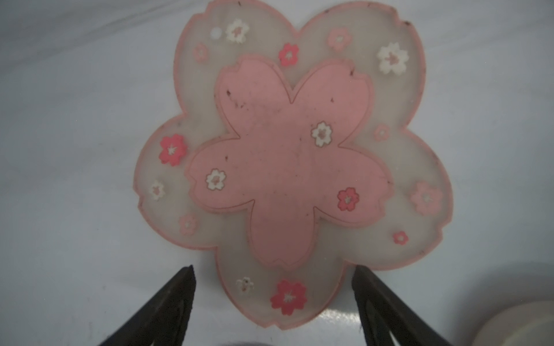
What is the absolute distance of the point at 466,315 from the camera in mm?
95

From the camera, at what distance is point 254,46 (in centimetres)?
9.7

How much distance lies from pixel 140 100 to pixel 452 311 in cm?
18.6

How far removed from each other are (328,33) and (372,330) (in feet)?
0.41

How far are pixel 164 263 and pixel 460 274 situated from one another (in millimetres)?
150

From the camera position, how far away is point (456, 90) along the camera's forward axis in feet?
0.30

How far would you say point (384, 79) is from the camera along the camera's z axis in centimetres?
9.4

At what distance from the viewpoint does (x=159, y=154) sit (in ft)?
0.34

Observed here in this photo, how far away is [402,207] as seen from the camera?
3.75 inches

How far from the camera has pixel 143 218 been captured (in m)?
0.10

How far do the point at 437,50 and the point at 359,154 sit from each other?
5.8 cm

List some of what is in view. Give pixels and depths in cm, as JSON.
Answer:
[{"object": "pink flower coaster", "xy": [287, 155], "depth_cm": 9.8}]

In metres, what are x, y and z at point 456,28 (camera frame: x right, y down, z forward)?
(0.086, -0.061, 0.091)

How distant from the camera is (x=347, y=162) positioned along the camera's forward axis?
96mm

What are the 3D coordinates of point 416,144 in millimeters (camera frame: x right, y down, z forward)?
(69, -11, 94)
